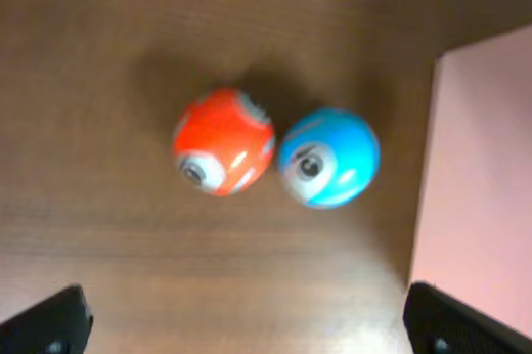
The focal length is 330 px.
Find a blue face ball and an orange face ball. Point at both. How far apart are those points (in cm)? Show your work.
Blue face ball: at (329, 147), depth ≈ 18.6 cm
Orange face ball: at (223, 148), depth ≈ 17.8 cm
Gap in the image plane ≈ 5.9 cm
Depth gap = 18.6 − 17.8 = 0.8 cm
Distance = √(gap in the image plane² + depth gap²) = √(5.9² + 0.8²) = 6.0 cm
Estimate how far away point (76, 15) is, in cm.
21.2
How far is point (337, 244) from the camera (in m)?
0.256
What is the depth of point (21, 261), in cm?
22.7
